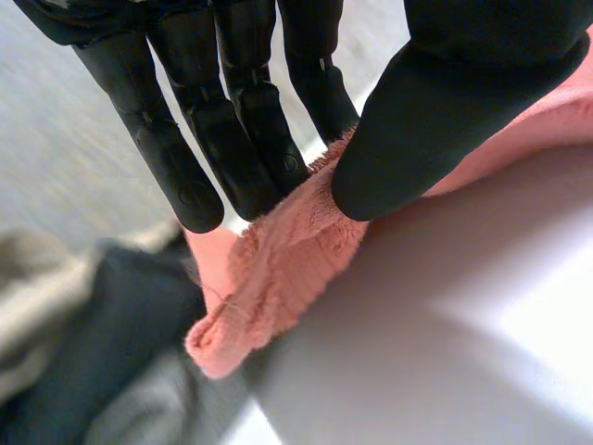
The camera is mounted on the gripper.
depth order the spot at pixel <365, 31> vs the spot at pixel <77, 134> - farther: The spot at pixel <365, 31>.
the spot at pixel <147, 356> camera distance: 0.20 metres.
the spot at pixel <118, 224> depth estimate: 0.56 metres.
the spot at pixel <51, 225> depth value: 0.52 metres.
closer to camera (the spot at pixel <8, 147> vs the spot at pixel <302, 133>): The spot at pixel <8, 147>.
